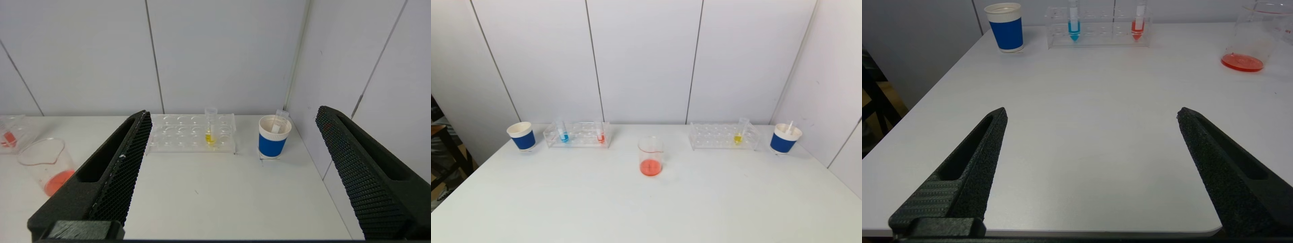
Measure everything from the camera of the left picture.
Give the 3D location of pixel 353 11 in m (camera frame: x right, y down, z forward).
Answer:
(0.246, -0.204, 0.393)

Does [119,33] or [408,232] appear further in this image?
[119,33]

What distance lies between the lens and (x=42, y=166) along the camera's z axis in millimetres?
408

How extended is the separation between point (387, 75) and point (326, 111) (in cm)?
29.3

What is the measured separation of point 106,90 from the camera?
662mm

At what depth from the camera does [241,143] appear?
0.604 metres

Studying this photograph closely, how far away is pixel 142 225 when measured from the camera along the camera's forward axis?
42.0cm

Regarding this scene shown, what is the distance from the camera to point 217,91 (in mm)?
679

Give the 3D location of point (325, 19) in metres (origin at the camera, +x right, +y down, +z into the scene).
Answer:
(0.239, -0.232, 0.483)

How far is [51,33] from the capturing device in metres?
0.553

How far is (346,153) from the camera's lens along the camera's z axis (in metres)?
0.097

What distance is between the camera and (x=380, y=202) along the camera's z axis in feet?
0.248

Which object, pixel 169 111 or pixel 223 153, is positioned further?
pixel 169 111

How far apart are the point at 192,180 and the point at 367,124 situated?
1.188ft

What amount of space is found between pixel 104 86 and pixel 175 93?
0.211 metres

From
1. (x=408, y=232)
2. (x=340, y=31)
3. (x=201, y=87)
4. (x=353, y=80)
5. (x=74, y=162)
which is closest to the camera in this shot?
(x=408, y=232)

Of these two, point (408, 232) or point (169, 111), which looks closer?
point (408, 232)

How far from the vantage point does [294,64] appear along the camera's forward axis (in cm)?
63.8

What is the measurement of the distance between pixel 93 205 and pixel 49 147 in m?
0.501

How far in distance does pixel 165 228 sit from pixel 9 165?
43.6cm

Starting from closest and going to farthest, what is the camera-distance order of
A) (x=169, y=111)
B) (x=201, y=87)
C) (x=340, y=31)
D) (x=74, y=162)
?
(x=340, y=31) → (x=74, y=162) → (x=201, y=87) → (x=169, y=111)

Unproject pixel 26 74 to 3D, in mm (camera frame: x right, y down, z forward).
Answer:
(-542, -141, 617)

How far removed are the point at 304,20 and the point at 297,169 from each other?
0.381 metres
